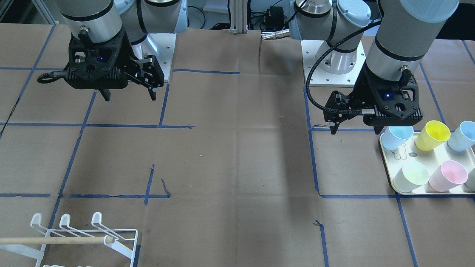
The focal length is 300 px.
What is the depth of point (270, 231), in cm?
80.3
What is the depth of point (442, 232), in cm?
83.3
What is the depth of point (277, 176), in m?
0.886
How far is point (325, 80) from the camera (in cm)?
108.1
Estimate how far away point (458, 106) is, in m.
1.060
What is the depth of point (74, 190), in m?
0.839
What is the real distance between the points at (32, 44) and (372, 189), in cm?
132.0
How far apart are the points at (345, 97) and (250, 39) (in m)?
0.747
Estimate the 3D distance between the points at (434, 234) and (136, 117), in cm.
97.0
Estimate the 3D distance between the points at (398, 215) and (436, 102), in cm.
49.4
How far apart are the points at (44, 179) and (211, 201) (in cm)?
48.8
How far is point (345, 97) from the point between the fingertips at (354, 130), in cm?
11.1
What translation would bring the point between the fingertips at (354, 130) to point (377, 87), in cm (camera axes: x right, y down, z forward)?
-1.8, -5.2, -16.5
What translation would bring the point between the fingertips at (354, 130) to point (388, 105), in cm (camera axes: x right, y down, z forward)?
-0.8, -2.2, -18.1
